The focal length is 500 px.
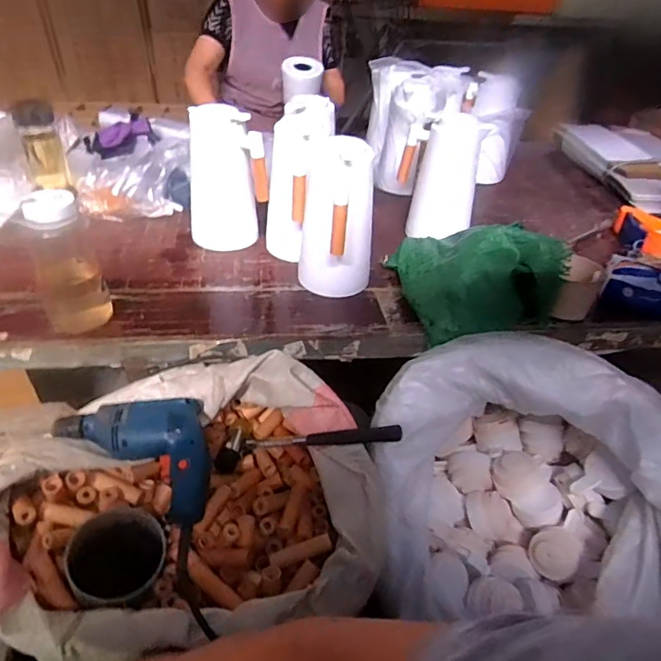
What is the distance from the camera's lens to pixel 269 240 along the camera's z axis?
98.8 centimetres

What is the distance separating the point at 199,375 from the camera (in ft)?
2.429

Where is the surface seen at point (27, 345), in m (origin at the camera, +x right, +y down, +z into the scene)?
(-0.451, 0.023, 0.739)

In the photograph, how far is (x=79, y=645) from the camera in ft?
1.619

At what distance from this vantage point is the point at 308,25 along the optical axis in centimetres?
171.9

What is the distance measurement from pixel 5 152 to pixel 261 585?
118.6cm

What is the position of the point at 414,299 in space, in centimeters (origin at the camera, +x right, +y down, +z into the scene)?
(14.1, -5.3, 83.8)

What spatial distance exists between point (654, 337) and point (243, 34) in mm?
1525

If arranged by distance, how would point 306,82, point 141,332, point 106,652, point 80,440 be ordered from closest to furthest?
point 106,652 < point 80,440 < point 141,332 < point 306,82

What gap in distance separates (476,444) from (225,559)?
0.489 metres

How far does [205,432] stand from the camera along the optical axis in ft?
2.427

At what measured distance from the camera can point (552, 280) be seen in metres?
0.830

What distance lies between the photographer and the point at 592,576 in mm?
708

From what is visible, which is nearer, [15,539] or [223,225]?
[15,539]

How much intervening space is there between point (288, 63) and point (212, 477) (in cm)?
143.6

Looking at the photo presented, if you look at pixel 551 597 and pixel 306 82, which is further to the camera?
pixel 306 82

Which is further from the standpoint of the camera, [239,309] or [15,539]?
[239,309]

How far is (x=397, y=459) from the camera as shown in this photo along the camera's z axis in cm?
66.8

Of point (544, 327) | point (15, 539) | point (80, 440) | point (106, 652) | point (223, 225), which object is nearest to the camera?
point (106, 652)

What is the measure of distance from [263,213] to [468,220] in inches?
17.65

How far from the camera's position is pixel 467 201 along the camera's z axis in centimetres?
107.8

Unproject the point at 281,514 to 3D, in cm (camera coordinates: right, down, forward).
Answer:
(-6.7, 25.4, 68.5)

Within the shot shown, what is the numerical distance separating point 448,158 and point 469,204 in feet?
0.378
